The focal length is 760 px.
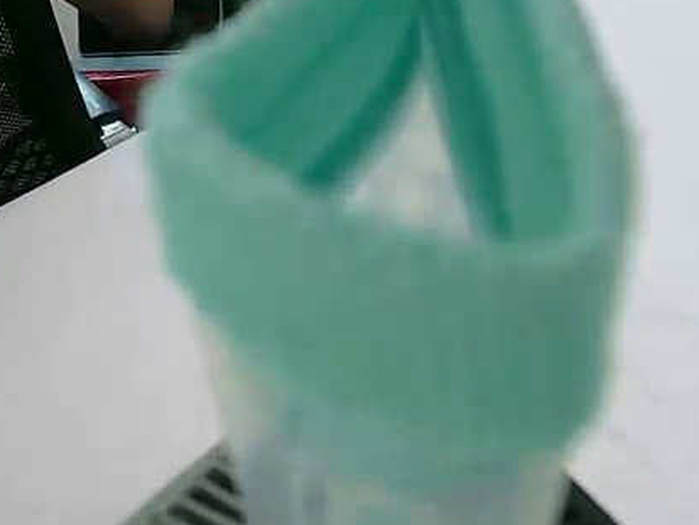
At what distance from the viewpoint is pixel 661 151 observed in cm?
39.0

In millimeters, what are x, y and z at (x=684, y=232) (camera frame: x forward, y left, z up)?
(343, -155, 14)

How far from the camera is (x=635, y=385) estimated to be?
0.290m

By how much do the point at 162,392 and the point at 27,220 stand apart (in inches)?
6.70

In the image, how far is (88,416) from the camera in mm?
313

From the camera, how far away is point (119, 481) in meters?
0.286

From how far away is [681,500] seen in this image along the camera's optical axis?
24.9 cm

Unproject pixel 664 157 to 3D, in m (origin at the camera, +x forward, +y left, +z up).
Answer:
(0.386, -0.164, 0.055)

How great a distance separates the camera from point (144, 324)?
34.3 cm

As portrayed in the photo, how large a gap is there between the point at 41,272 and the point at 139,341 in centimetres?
8.4

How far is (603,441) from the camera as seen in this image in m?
0.276

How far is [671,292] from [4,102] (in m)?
0.482

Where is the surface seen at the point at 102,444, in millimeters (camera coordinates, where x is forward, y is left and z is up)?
(300, 93, -69)

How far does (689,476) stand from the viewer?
0.255 m

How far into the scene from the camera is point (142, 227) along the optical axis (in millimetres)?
401

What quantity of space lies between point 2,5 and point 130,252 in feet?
0.864
